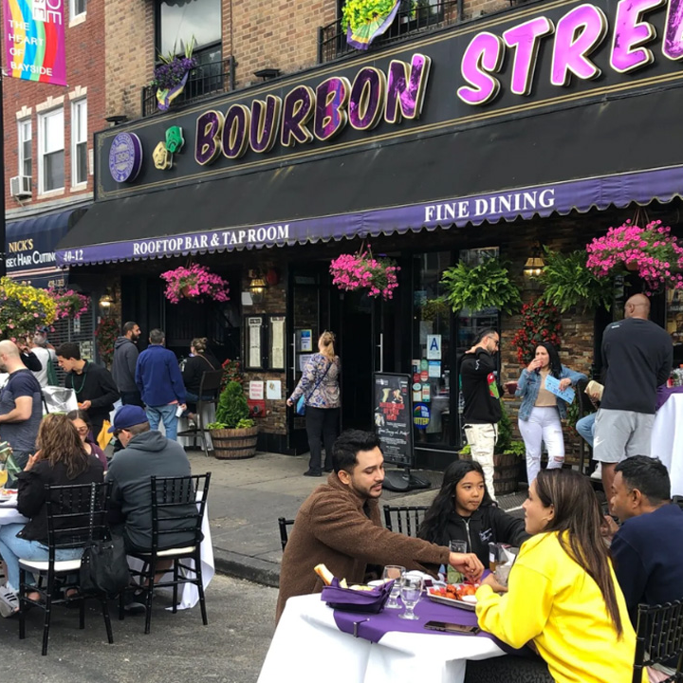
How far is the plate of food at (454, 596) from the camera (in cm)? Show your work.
Edges: (427, 590), (476, 600)
Real span ≈ 21.5 cm
Span in pixels = √((476 − 427)² + (600 − 590)²) = 50 px
Focal length ≈ 940 px
Depth = focal length × real span ÷ span in pixels = 940 × 21.5 ÷ 50 = 404.2 cm
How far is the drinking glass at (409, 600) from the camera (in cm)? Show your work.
Edges: (413, 574), (407, 619)
Real span ≈ 18.5 cm
Span in pixels = √((413 − 407)² + (619 − 574)²) = 45 px
Depth = focal length × real span ÷ span in pixels = 940 × 18.5 ÷ 45 = 386.4 cm
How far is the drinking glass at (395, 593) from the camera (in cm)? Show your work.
Edges: (393, 565), (391, 608)
Real span ≈ 18.6 cm
Span in pixels = √((393 − 391)² + (608 − 565)²) = 43 px
Depth = focal length × real span ÷ span in pixels = 940 × 18.6 ÷ 43 = 406.6 cm
